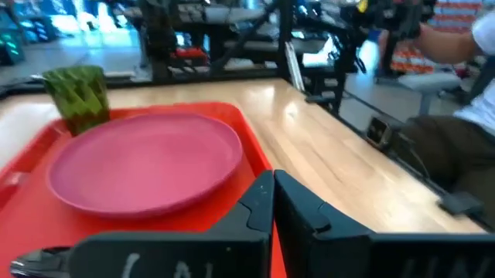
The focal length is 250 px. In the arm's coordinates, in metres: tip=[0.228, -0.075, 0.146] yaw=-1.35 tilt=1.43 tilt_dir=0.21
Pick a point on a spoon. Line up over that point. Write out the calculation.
Spoon: pixel (42, 263)
Where the gripper would land: below the image
Gap right in the image ≈ -0.187 m
Gap up in the image ≈ 0.051 m
Image right, in the arm's axes = (cos(yaw), sin(yaw)) = (cos(-1.35), sin(-1.35)) = (0.219, -0.976)
Image up, in the arm's axes = (-sin(yaw), cos(yaw)) = (0.976, 0.219)
Move = gap right × image right + gap up × image up = -0.187 × (0.219, -0.976) + 0.051 × (0.976, 0.219) = (0.009, 0.194) m
New position = tip + move = (0.228, -0.075) + (0.009, 0.194) = (0.237, 0.119) m
Length of the move = √(0.009² + 0.194²) = 0.194 m
Lined up already (within 0.02 m)? 0.194 ≥ 0.02, so no
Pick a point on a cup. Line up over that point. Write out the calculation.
Cup: pixel (74, 83)
Where the gripper would land: below the image
Gap right in the image ≈ -0.281 m
Gap up in the image ≈ 0.294 m
Image right, in the arm's axes = (cos(yaw), sin(yaw)) = (cos(-1.35), sin(-1.35)) = (0.219, -0.976)
Image up, in the arm's axes = (-sin(yaw), cos(yaw)) = (0.976, 0.219)
Move = gap right × image right + gap up × image up = -0.281 × (0.219, -0.976) + 0.294 × (0.976, 0.219) = (0.225, 0.339) m
New position = tip + move = (0.228, -0.075) + (0.225, 0.339) = (0.453, 0.264) m
Length of the move = √(0.225² + 0.339²) = 0.407 m
Lined up already (within 0.02 m)? 0.407 ≥ 0.02, so no
